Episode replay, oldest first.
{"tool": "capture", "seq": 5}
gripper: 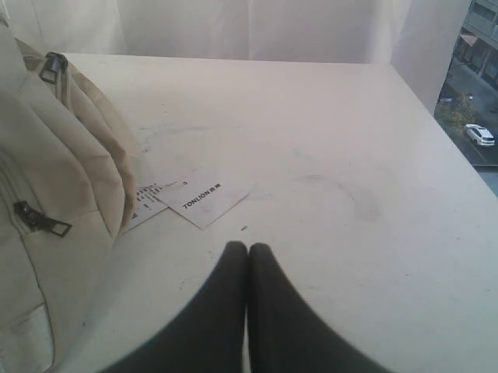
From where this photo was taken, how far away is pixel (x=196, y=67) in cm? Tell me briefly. 68.4 cm.
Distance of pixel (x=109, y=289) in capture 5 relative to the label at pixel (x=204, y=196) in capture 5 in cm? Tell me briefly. roughly 12.8 cm
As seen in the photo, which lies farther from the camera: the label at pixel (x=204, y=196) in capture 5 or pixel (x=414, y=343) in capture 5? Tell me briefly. The label at pixel (x=204, y=196) in capture 5 is the farther one.
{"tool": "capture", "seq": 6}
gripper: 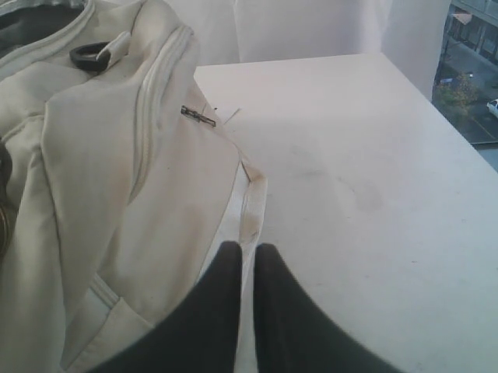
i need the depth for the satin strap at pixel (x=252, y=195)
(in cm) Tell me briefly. It's about 33.9 cm away.
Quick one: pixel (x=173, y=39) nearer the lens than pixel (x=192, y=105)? Yes.
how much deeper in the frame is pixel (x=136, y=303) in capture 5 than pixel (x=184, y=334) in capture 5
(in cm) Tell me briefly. Roughly 21.5 cm farther from the camera.
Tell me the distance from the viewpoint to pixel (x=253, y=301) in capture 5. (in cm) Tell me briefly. The depth is 9.0 cm.
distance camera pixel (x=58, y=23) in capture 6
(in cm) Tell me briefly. Maybe 34.7 cm.
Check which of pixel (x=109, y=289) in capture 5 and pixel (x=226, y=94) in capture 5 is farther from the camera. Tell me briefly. Pixel (x=226, y=94) in capture 5 lies farther out.
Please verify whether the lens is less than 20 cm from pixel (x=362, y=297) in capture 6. No.
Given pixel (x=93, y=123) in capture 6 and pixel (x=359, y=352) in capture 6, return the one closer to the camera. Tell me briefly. Pixel (x=359, y=352) in capture 6.
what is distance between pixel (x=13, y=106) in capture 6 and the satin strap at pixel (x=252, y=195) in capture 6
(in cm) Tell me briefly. 20.3 cm or so.
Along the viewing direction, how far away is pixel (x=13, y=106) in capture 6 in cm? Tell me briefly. Approximately 17.7 cm.
